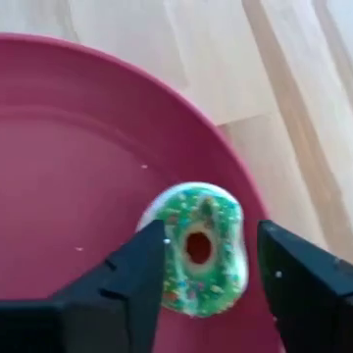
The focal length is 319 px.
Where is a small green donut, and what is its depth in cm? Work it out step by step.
Pixel: (198, 246)
Edges: (179, 184), (219, 312)
Size in pixels = √((219 − 179)² + (312 − 184)²) = 134 px
Real size ≈ 4.7 cm
Distance = focal length × real size / size in pixels = 319 × 4.7 / 134 = 11.2 cm
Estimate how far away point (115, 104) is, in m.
0.13
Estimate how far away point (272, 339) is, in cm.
12.2
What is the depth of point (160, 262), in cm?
9.0
